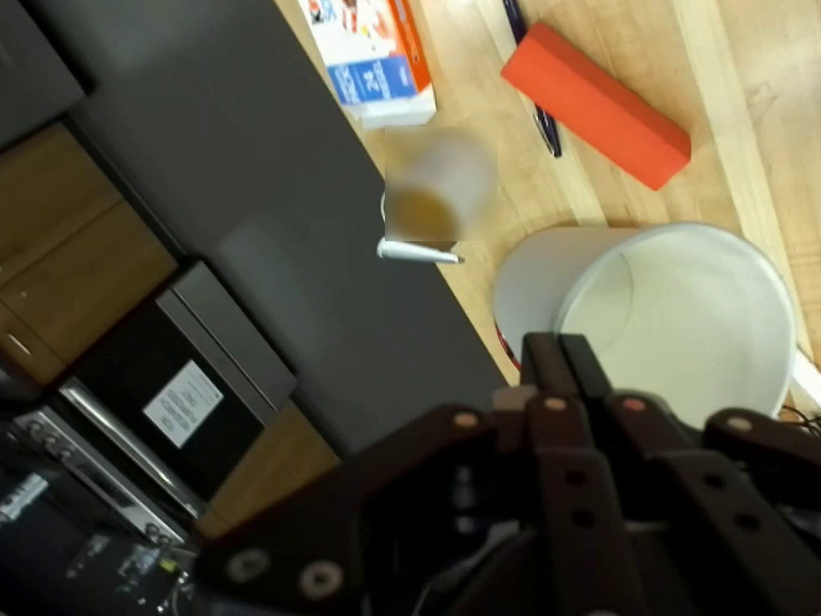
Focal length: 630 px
- In a depth map where nearer surfaces are rendered brighter, which of the white tapered cup near [656, 311] or the red rectangular block near [596, 106] would appear brighter?
- the white tapered cup
- If a robot cleared objects in order of distance from the camera, nearest first, would the white tapered cup near [656, 311] be cleared before the red rectangular block near [596, 106]?
- yes
- Suppose a robot must pull the white tapered cup near [656, 311], not push it, so it lines up with the image centre. Which side of the white tapered cup near [656, 311] should the gripper hold, right or left?
- left
